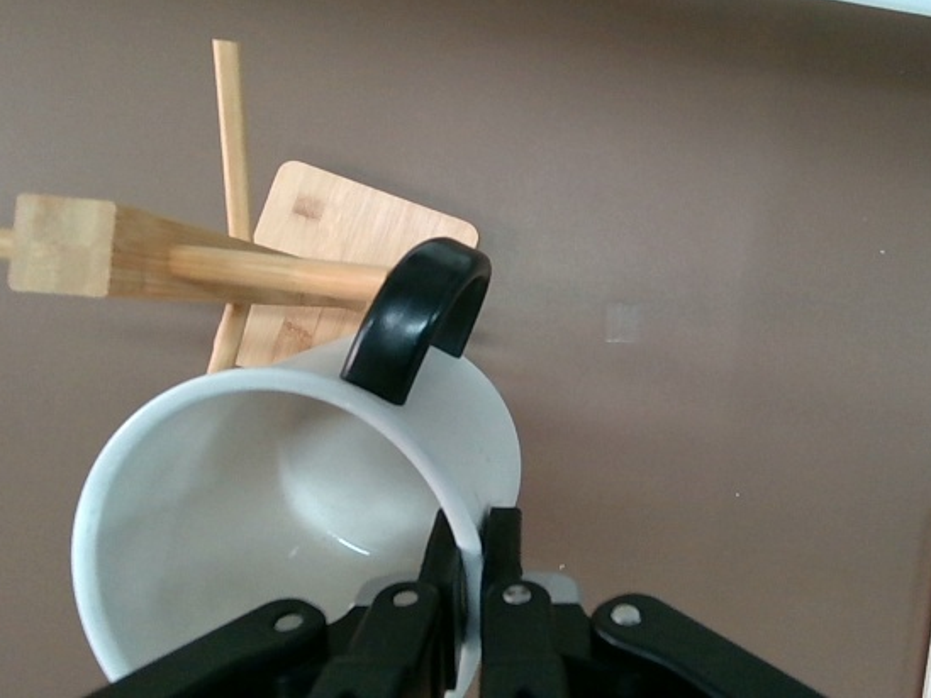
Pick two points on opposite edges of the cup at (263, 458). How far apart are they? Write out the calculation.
Actual span ~ 10.3 cm
Opposite edges: (101, 452), (519, 469)
Span in the image = sqrt((519 - 101)**2 + (469 - 452)**2) = 418 px
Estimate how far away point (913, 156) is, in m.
0.524
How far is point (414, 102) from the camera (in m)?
0.508
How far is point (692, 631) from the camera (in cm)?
10.5
